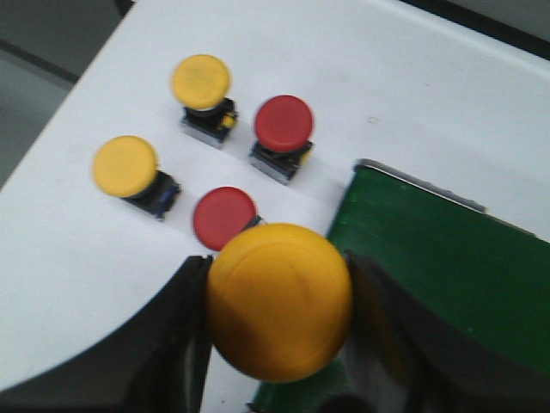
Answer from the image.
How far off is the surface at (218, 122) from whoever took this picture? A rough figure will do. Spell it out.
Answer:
Three hundred millimetres.
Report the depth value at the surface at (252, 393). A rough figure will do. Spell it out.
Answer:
Two hundred eighty-four millimetres.
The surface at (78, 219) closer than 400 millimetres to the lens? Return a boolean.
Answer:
True
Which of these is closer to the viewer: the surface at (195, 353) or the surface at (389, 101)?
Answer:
The surface at (195, 353).
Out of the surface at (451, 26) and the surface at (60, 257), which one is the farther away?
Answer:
The surface at (451, 26).
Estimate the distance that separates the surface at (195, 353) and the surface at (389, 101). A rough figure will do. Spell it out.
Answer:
Two hundred ninety-five millimetres.
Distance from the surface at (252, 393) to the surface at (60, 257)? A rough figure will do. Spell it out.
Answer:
One hundred sixty-six millimetres.
